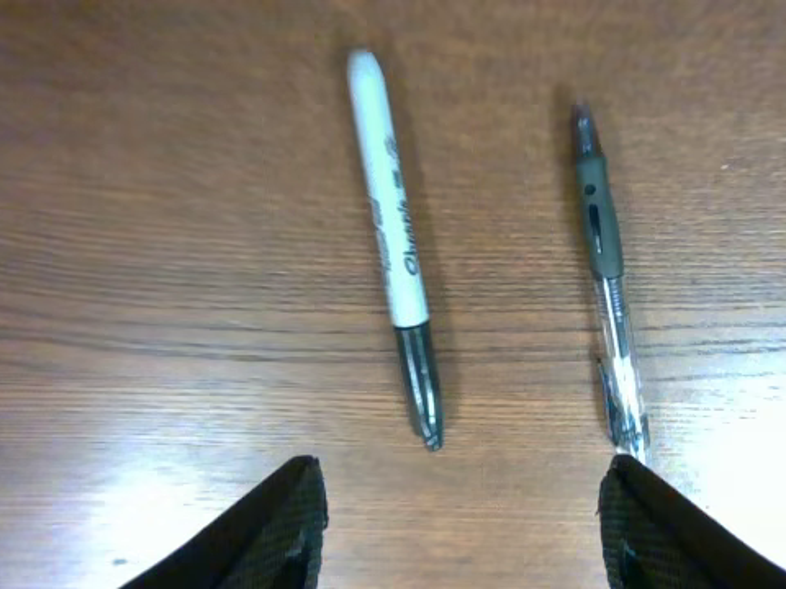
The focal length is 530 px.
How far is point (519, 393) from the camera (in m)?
0.200
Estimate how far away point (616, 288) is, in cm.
18.0
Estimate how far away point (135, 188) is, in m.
0.176
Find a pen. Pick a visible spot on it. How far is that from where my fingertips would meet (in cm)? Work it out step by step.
Where the fingertips would meet: at (467, 483), depth ≈ 9.5 cm
Pen: at (379, 148), depth ≈ 16.5 cm
Ahead = object depth − fingertip depth = 16.5 − 9.5 = 7.0 cm
Right of the fingertips ≈ -2.8 cm
Down from the fingertips ≈ -8.0 cm
Total distance = √(ahead² + right² + down²) = √(7.0² + (-2.8)² + (-8.0)²) = 11.0 cm
